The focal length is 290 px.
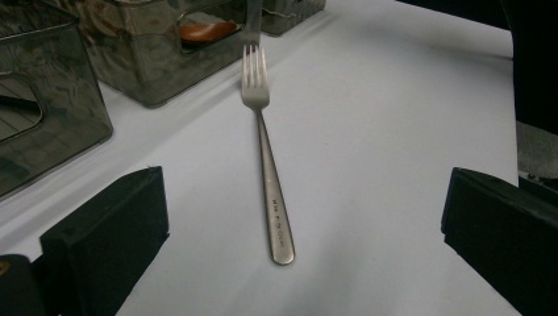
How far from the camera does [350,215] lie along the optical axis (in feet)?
0.578

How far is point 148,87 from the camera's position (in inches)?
8.24

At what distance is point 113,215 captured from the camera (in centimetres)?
6.2

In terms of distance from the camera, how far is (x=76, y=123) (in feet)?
0.559

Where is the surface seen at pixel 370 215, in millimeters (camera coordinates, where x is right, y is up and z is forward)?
(57, -36, 178)

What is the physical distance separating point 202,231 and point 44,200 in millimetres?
90

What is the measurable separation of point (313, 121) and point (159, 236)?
6.90 inches

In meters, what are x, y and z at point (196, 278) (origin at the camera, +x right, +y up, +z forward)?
(-0.040, -0.059, 0.139)

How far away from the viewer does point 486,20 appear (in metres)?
0.468

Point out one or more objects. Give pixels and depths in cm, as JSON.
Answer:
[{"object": "fork", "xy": [266, 171], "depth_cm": 18.8}]

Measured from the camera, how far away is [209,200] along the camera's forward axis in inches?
6.74

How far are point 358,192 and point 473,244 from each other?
0.383ft

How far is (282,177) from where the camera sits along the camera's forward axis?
191mm

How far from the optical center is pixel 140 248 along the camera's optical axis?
0.072m

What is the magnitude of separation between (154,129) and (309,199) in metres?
0.122

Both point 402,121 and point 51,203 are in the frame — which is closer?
point 51,203

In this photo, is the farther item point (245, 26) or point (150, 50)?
point (245, 26)
